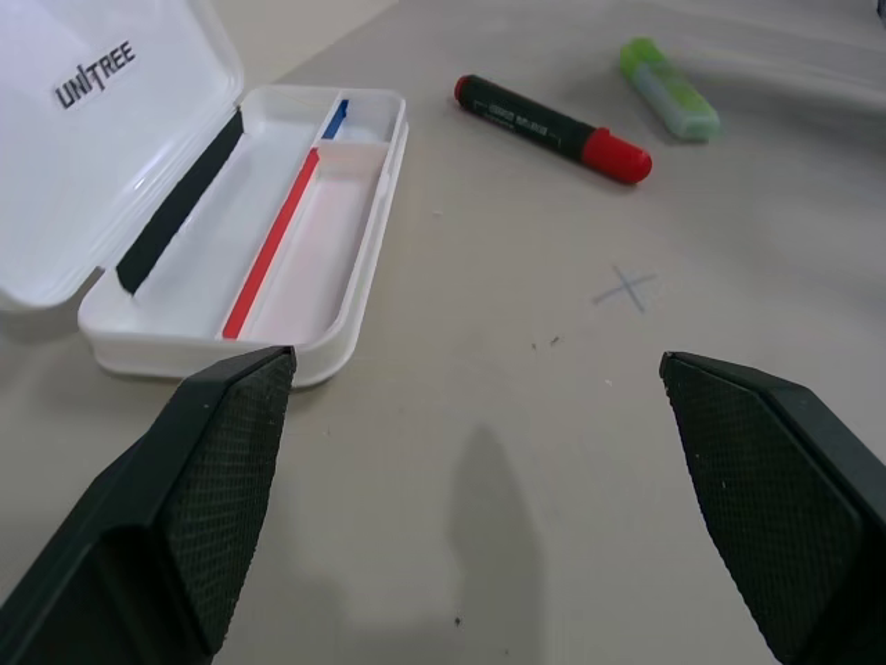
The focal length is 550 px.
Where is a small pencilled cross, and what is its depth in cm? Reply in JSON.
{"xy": [629, 284], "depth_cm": 20.9}
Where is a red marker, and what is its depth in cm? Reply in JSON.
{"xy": [579, 142], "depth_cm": 27.5}
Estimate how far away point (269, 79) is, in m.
0.323
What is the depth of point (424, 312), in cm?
19.4
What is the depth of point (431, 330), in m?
0.188
